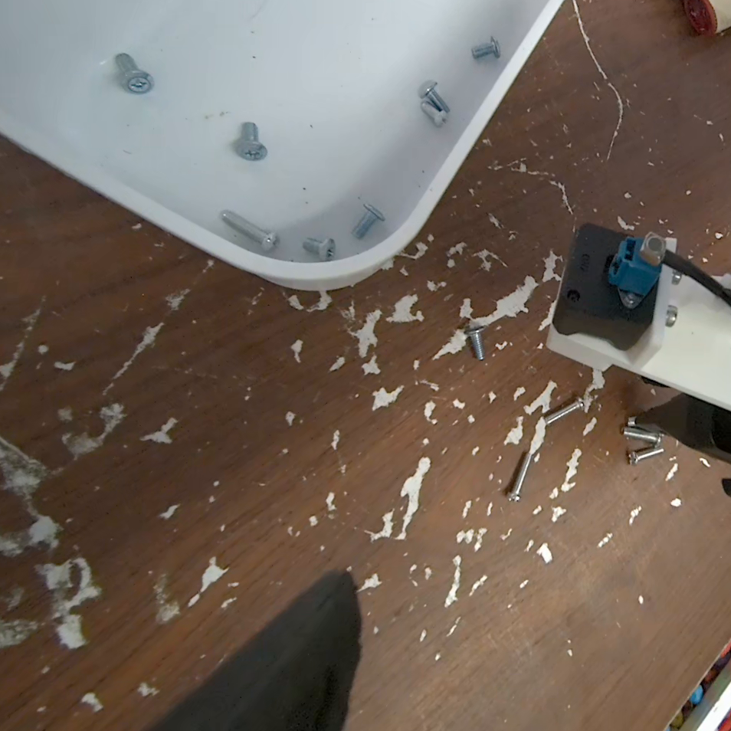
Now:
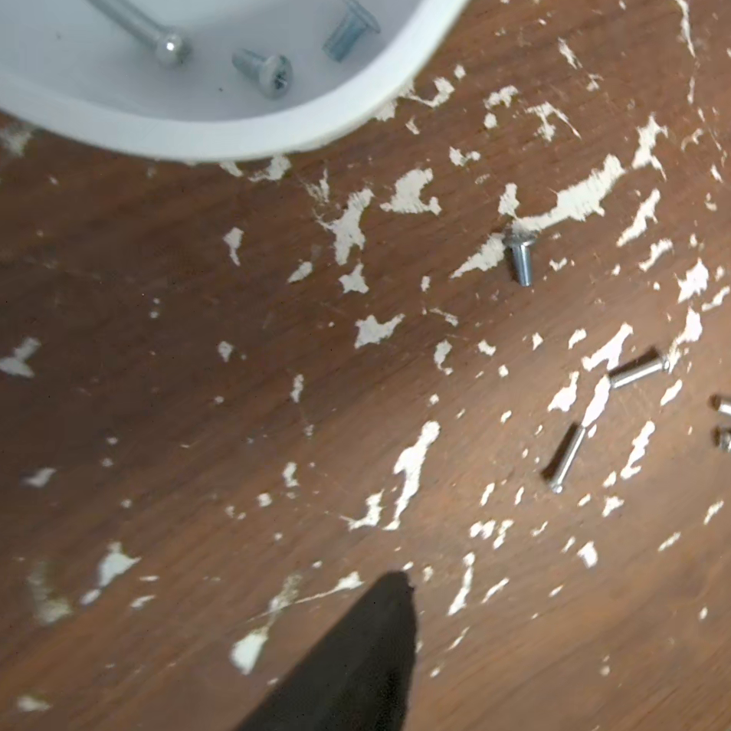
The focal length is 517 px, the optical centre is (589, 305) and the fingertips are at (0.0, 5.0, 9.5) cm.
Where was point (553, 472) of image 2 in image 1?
[512, 489]
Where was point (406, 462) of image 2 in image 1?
[409, 488]
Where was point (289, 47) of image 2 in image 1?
[333, 234]
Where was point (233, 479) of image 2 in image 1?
[293, 506]
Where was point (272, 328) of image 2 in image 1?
[319, 401]
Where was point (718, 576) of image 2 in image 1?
[647, 568]
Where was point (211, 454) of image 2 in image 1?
[279, 489]
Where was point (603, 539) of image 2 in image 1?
[554, 541]
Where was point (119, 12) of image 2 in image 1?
[241, 226]
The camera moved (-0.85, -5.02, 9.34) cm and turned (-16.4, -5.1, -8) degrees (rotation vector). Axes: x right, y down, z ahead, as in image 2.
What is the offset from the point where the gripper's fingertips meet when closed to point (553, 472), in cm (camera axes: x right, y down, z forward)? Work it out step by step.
Match in image 1: (512, 489)
Lens distortion: small
With the camera's turn undone = (512, 489) rotated by (16.4, 5.1, 8) degrees = (548, 325)
Shift in y = 325 - 472 = -147 px
Pixels from centre = 325 - 305 = 20 px
Depth = (focal length × move down - pixels from centre × move ahead) / shift = (517 × (-5.02) - 20 × 9.34) / (-147) = (-2595.34 - 186.8) / (-147) = -2782.14 / (-147) = 18.9 cm
Right of the camera ≈ -1.3 cm
Down from the camera ≈ 5.7 cm
From the fingertips = (right, down, depth) - fingertips = (-1.3, 5.7, 18.9) - (0.0, 5.0, 9.5) = (-1.3, 0.7, 9.4) cm
Would the fingertips close on that exact spot? no
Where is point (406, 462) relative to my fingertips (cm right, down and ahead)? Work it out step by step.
Match in image 1: (409, 488)
Lens distortion: small
With the camera's turn undone = (409, 488) rotated by (16.4, 5.1, 8) degrees = (455, 309)
Shift in y = 309 - 462 = -153 px
Pixels from centre = 309 - 305 = 4 px
Depth = (focal length × move down - pixels from centre × move ahead) / shift = (517 × (-5.02) - 4 × 9.34) / (-153) = (-2595.34 - 37.36) / (-153) = -2632.7 / (-153) = 17.2 cm
Right of the camera ≈ -6.1 cm
Down from the camera ≈ 4.9 cm
From the fingertips = (right, down, depth) - fingertips = (-6.1, 4.9, 17.2) - (0.0, 5.0, 9.5) = (-6.1, -0.1, 7.7) cm
Would the fingertips close on that exact spot? no
